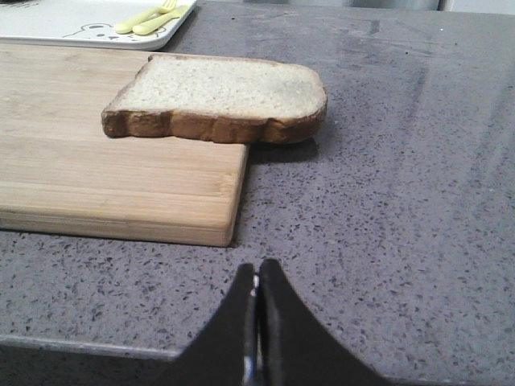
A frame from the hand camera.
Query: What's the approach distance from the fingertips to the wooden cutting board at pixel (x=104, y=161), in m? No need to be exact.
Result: 0.12 m
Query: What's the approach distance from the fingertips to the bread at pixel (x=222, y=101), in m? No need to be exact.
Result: 0.16 m
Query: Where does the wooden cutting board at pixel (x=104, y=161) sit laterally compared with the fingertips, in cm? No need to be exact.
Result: left: 9 cm
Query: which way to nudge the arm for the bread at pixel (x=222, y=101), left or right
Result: left
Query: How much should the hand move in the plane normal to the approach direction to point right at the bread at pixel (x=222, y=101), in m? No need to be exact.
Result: left: 0.03 m; up: 0.03 m
